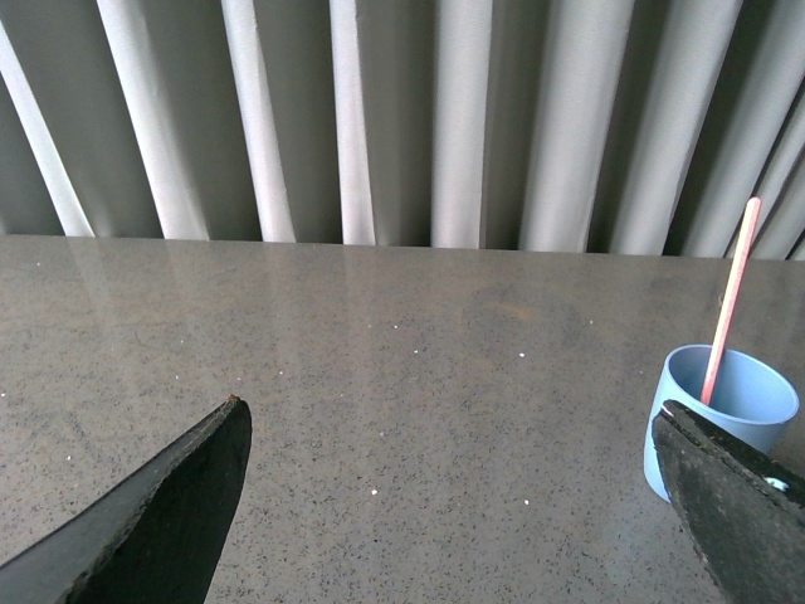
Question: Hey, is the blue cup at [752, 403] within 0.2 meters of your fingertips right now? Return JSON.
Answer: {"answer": false}

